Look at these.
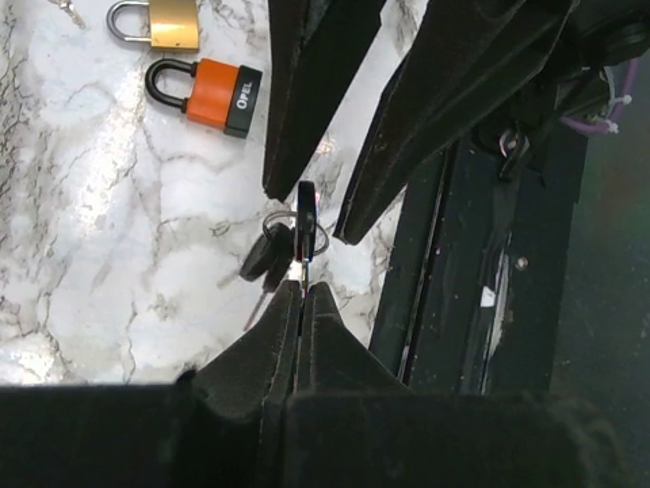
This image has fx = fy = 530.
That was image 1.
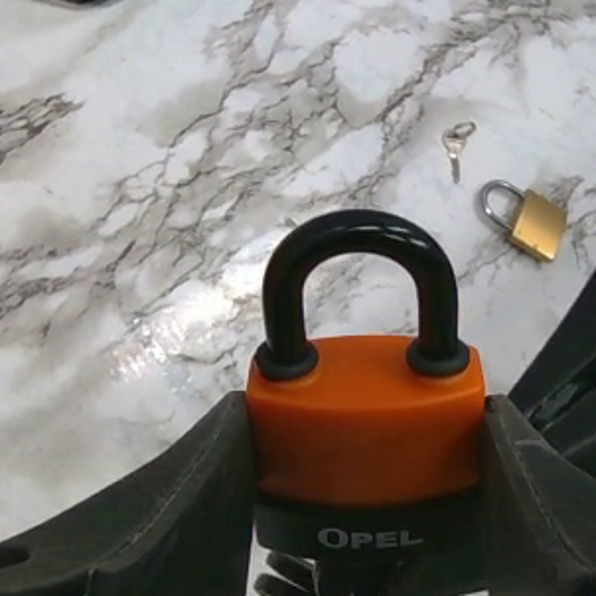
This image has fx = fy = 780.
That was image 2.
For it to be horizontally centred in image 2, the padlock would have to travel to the left.
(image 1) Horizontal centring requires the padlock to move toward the right.
